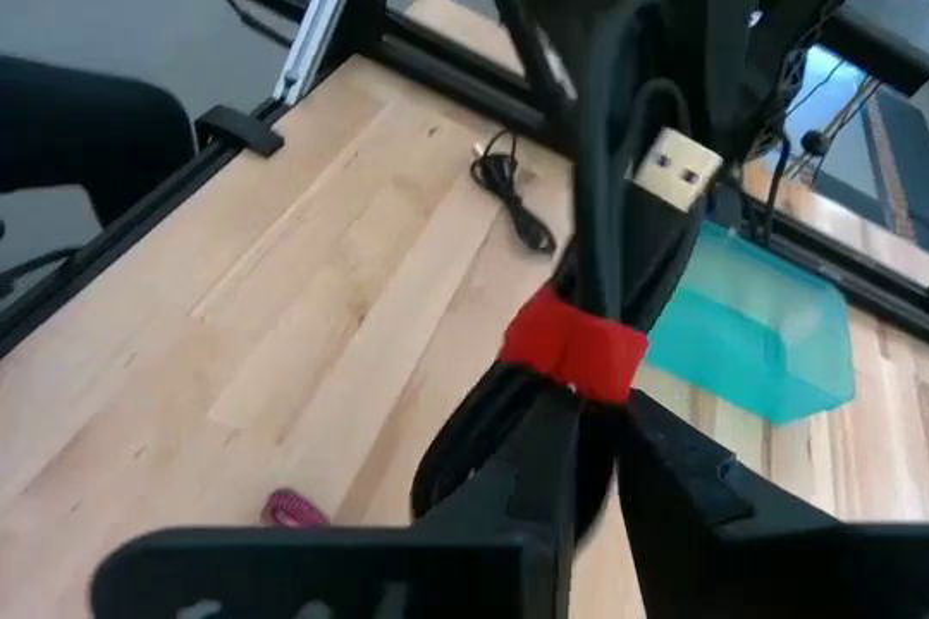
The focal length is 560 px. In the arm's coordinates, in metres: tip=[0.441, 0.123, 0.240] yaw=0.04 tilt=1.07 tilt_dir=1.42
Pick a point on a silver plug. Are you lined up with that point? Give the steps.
Silver plug: at (675, 165)
Where the gripper would land, going straight down: (602, 408)
Error right in the image ~ 0.000 m
Error up in the image ~ 0.032 m
Image right, in the arm's axes = (cos(yaw), sin(yaw)) = (cos(0.04), sin(0.04)) = (0.999, 0.040)
Image up, in the arm's axes = (-sin(yaw), cos(yaw)) = (-0.040, 0.999)
Move = error right * image right + error up * image up = 0.000 * (0.999, 0.040) + 0.032 * (-0.040, 0.999) = (-0.001, 0.032) m
Target = tip + move = (0.441, 0.123) + (-0.001, 0.032) = (0.440, 0.155) m
Distance to move = sqrt((-0.001)**2 + 0.032**2) = 0.032 m
Lined up (within 0.02 m)? 0.032 >= 0.02, so no
